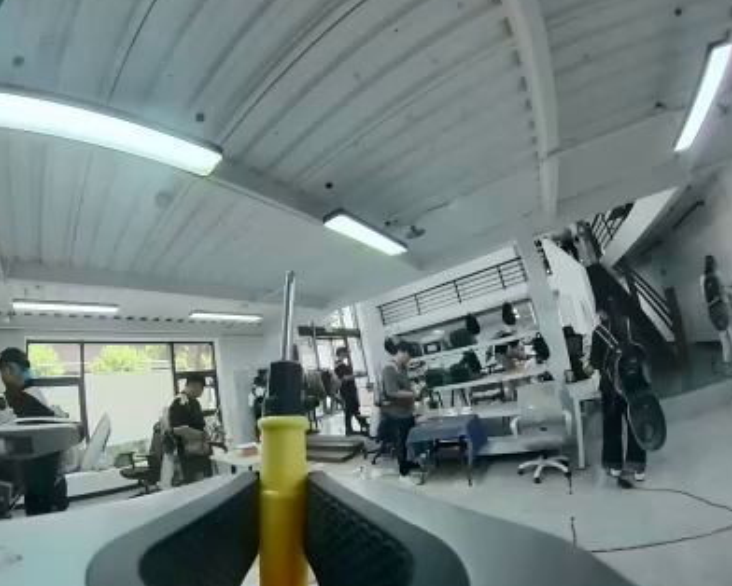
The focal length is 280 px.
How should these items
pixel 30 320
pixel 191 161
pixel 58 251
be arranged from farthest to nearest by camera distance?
pixel 30 320
pixel 58 251
pixel 191 161

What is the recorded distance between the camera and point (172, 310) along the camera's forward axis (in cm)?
394.3

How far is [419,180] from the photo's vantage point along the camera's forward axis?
8.283 feet

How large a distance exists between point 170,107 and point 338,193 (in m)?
1.463

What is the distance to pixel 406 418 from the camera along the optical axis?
9.888 feet

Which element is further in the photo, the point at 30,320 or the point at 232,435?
the point at 232,435

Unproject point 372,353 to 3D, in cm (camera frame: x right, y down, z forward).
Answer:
(15.7, 121.4, 573.0)

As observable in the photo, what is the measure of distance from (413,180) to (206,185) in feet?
5.553

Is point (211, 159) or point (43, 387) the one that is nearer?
point (211, 159)

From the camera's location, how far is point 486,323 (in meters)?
3.491

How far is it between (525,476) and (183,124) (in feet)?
12.822

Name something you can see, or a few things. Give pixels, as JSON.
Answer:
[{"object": "handle", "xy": [282, 521]}]

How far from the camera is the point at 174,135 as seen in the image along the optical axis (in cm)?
101.8

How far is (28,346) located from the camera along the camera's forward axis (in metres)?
2.458

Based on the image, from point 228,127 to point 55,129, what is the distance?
36.96 inches

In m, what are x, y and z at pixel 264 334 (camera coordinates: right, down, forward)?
(-2.034, 0.827, 5.417)

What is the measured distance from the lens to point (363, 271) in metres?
4.362

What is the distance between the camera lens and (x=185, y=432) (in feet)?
6.634
